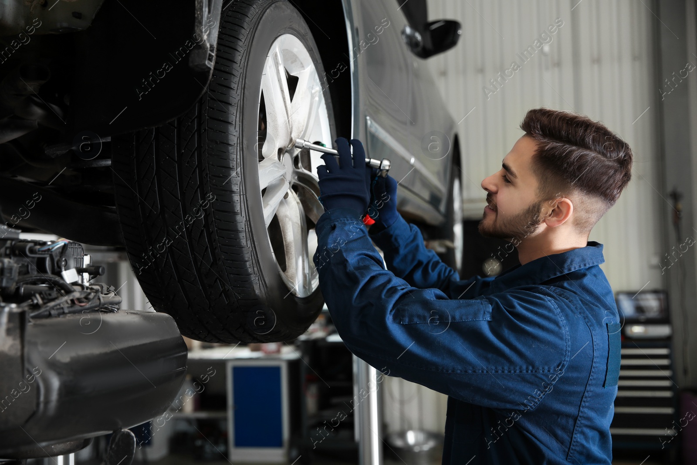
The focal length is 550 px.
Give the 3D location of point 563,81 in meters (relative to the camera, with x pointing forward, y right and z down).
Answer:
(4.65, 1.83, -1.28)

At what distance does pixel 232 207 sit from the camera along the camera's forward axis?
83cm

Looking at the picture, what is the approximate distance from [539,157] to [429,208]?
0.95m

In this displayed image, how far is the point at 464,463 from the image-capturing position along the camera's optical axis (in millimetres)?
1006

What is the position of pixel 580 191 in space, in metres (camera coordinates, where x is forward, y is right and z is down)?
(1.03, 0.44, -0.08)

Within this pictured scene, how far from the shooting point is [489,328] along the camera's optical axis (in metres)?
0.85

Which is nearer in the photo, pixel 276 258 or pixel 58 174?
pixel 276 258

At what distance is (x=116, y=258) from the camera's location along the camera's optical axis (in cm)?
200

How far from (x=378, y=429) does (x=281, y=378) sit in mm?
2195

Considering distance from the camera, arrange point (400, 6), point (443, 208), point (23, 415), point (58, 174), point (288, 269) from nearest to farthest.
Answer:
point (23, 415) < point (288, 269) < point (58, 174) < point (400, 6) < point (443, 208)

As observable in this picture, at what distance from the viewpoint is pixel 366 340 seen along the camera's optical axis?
2.86ft

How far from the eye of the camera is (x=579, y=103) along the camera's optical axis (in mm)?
4602

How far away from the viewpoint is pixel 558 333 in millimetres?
873

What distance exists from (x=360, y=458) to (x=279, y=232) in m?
2.62

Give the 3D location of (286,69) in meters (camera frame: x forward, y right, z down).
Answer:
(1.07, -0.12, -0.32)

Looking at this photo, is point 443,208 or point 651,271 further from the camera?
point 651,271

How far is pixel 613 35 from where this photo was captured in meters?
4.61

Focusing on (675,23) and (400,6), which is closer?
(400,6)

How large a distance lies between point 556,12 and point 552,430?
15.2 ft

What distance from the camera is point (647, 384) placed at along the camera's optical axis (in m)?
3.86

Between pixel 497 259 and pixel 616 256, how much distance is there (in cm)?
102

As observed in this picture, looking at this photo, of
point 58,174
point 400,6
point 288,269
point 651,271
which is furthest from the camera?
point 651,271

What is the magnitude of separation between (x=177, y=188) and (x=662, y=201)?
4.63 m
